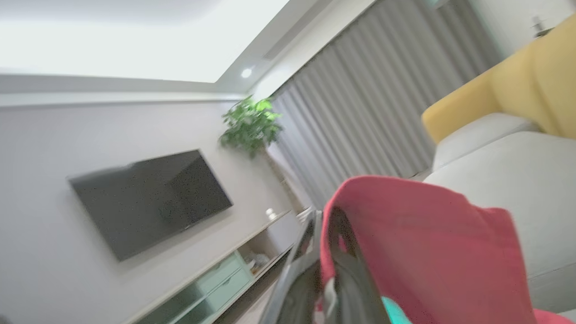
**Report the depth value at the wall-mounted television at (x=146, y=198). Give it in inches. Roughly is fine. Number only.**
88

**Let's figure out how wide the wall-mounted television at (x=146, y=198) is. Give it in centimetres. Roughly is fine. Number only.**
69

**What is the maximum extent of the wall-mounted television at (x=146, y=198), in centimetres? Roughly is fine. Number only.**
115

